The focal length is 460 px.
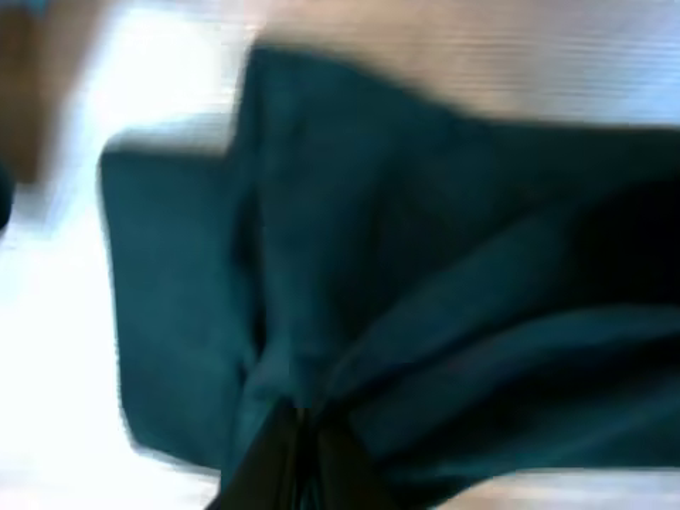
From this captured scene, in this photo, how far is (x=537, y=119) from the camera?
0.674ft

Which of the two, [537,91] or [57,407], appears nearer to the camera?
[537,91]

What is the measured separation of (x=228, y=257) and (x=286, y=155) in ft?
0.18

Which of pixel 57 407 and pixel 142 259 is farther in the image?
pixel 57 407

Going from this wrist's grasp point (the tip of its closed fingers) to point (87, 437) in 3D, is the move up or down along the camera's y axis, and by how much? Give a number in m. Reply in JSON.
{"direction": "down", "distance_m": 0.074}

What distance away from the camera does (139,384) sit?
0.807 feet

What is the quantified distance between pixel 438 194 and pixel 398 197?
18 millimetres

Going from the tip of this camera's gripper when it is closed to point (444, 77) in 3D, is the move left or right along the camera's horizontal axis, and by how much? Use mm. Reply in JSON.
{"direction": "right", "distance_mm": 50}

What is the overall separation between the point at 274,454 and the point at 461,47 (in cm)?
17.9

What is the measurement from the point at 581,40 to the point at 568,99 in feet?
0.08

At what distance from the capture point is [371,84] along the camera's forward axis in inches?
7.63

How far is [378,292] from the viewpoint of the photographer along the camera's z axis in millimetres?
216

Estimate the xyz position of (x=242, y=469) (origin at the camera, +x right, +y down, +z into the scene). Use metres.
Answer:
(-0.014, 0.030, 0.063)

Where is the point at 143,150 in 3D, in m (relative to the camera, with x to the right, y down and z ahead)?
(-0.087, -0.046, 0.199)

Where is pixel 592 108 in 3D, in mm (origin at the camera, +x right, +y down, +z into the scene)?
(109, -64, 205)

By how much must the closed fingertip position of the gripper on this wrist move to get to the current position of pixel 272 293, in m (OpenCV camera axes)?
(-0.025, -0.016, 0.120)

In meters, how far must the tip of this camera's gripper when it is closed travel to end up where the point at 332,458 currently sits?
0.03

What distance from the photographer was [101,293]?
22.6 cm

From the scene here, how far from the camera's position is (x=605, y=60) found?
197 mm

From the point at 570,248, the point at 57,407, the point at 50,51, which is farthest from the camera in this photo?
the point at 57,407

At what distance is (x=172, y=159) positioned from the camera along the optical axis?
0.20 meters

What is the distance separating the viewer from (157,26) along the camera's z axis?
0.18m

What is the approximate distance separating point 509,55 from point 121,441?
28.8cm

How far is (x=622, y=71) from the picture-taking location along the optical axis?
0.20 m

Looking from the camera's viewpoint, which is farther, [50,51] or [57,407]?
[57,407]

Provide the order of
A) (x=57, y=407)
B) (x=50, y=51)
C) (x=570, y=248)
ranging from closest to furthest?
(x=50, y=51) → (x=570, y=248) → (x=57, y=407)
